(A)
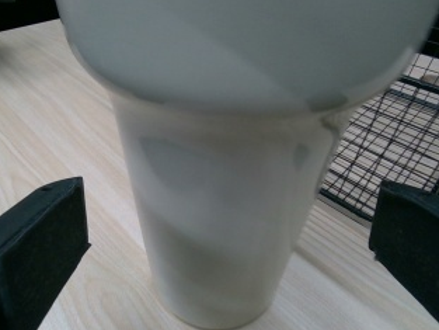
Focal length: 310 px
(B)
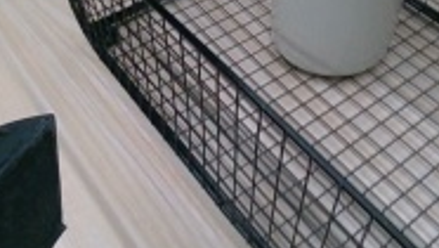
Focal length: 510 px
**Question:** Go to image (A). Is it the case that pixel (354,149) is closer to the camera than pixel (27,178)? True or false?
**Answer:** false

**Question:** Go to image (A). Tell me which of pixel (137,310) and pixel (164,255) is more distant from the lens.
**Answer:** pixel (137,310)

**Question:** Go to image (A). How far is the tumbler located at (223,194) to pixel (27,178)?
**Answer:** I get 21.1 cm.

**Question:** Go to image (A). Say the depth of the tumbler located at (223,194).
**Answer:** 9.2 cm.

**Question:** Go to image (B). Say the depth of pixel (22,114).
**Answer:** Roughly 31.3 cm.

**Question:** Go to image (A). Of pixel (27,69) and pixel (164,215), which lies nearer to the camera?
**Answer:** Pixel (164,215) is closer to the camera.

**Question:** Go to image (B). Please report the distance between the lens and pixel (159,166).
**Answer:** The depth is 28.7 cm.

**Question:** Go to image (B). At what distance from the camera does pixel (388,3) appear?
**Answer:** Estimated at 27.9 cm.

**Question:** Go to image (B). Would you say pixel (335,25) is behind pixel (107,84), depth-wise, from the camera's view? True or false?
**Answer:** false

